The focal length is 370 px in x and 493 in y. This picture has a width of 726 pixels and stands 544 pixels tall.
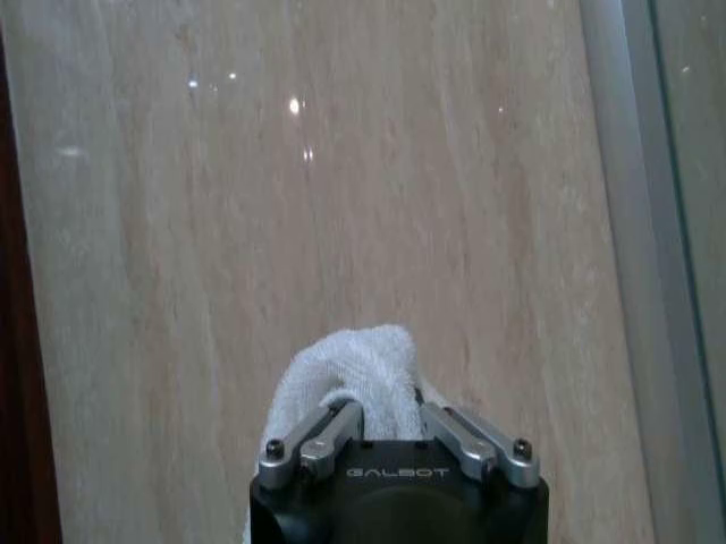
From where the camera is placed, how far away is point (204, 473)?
0.966 feet

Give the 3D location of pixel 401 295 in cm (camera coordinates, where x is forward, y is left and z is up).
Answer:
(30.2, -2.6, -1.0)

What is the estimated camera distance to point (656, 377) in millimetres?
281

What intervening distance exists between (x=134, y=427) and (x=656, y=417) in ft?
1.339

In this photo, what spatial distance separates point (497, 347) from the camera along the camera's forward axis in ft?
0.990

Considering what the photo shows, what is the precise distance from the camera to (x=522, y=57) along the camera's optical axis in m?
0.311

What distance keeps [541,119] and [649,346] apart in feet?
0.518

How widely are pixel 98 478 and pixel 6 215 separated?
0.171m

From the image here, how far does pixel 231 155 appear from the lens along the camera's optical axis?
30.5 cm

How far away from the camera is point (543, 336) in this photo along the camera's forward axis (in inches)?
11.91

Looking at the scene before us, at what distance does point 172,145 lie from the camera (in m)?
0.304

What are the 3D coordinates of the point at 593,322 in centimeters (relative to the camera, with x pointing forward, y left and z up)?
(30.3, -18.4, -2.7)

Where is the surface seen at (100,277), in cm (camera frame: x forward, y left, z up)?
(29.9, 21.9, 0.1)

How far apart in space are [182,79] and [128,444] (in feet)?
0.746

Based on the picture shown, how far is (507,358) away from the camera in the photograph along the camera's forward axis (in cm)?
30.2

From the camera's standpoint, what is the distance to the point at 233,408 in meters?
0.297

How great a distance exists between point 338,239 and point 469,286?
11.0 cm

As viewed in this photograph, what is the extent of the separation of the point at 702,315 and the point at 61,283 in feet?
1.604
